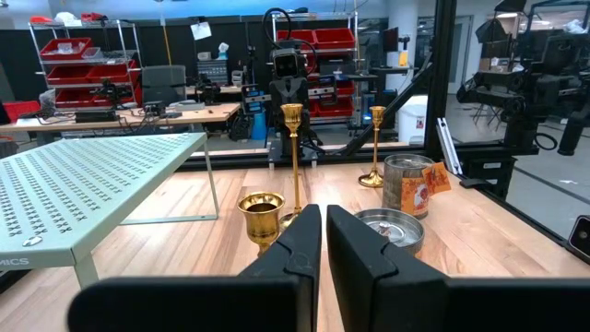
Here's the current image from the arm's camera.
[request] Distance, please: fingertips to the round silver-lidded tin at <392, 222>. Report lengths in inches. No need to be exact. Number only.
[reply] 9
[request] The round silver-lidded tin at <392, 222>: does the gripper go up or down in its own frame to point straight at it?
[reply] down
